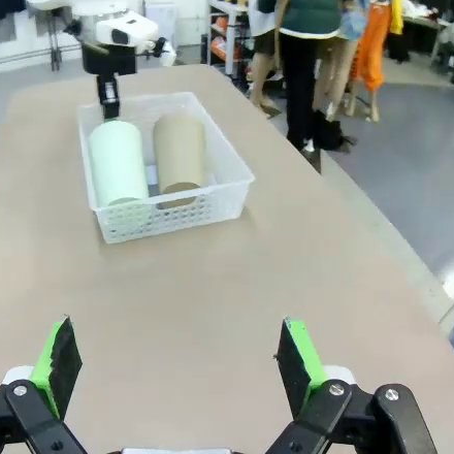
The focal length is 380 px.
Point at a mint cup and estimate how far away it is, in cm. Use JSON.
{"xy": [117, 159], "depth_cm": 50.0}
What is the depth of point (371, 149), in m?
2.33
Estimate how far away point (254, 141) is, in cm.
69.0
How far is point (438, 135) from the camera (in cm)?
252.5
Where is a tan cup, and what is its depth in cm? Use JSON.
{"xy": [180, 149], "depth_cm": 51.5}
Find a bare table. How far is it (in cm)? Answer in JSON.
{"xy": [186, 298], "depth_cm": 42.7}
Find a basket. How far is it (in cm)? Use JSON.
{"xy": [164, 218], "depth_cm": 48.5}
